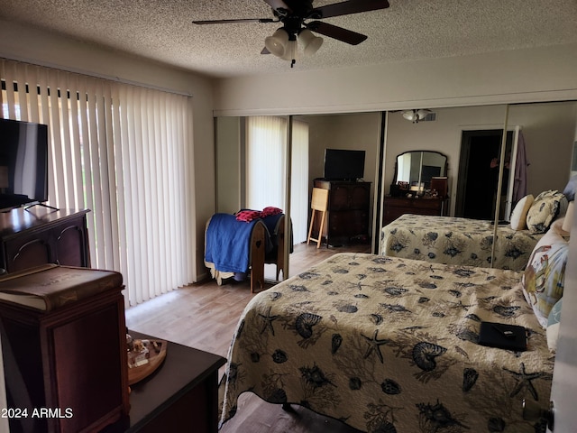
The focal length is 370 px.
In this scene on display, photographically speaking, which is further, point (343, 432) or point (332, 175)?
point (332, 175)

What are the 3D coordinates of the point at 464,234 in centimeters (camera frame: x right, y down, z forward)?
(156, 16, 328)

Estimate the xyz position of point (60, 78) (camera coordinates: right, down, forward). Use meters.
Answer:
(-1.74, -1.05, 2.84)

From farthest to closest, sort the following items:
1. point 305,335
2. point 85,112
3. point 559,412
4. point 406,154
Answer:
1. point 406,154
2. point 85,112
3. point 305,335
4. point 559,412

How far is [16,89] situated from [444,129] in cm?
343

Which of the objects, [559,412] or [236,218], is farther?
[236,218]

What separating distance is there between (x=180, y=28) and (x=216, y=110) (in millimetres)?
1787

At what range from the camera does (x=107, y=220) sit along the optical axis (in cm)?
327

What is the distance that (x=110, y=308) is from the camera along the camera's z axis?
834 millimetres

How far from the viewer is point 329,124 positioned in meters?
3.90

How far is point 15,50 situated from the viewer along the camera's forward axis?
101 inches

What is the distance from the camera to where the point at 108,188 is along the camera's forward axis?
3.25m

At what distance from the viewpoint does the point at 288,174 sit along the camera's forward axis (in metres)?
4.16

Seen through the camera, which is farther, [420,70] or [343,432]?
[420,70]

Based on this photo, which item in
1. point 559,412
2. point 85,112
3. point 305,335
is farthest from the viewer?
point 85,112

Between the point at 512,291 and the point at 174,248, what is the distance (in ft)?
10.5

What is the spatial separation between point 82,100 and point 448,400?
322cm

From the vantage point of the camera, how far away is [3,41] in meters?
2.49

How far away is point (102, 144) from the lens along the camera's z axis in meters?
3.16

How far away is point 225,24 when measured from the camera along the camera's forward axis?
2551 millimetres

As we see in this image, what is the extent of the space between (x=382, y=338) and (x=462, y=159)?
7.82ft

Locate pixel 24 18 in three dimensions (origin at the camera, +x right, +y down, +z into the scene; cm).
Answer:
(-175, -131, 246)

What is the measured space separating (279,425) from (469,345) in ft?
3.73
